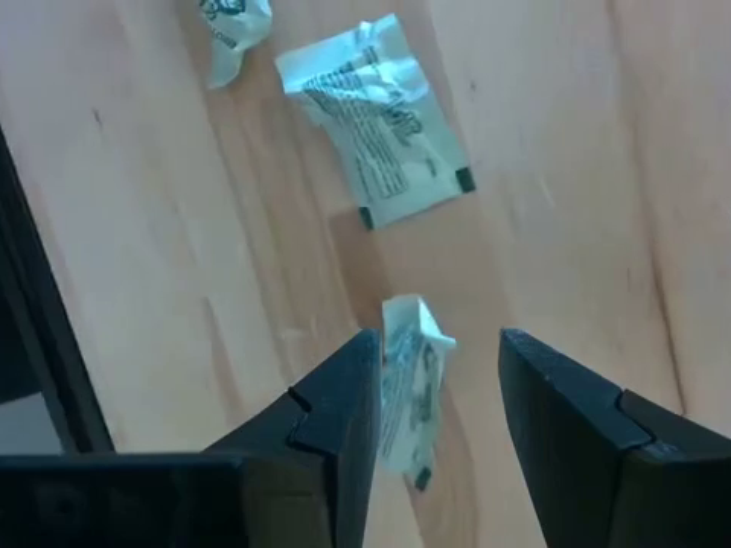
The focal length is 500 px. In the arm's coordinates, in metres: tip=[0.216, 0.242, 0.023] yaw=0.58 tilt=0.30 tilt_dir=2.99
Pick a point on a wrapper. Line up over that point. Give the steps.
Wrapper: at (410, 379)
Spot straight below the gripper: (467, 320)
Offset right in the image ≈ -0.015 m
Offset up in the image ≈ -0.016 m
Image right, in the arm's axes = (cos(yaw), sin(yaw)) = (cos(0.58), sin(0.58)) = (0.836, 0.548)
Image up, in the arm's axes = (-sin(yaw), cos(yaw)) = (-0.548, 0.836)
Move = offset right × image right + offset up × image up = -0.015 × (0.836, 0.548) + (-0.016) × (-0.548, 0.836) = (-0.004, -0.022) m
Target = tip + move = (0.216, 0.242) + (-0.004, -0.022) = (0.212, 0.220) m
Distance to move = √((-0.004)² + (-0.022)²) = 0.022 m
Lined up before moving (within 0.02 m)? 0.022 ≥ 0.02, so no
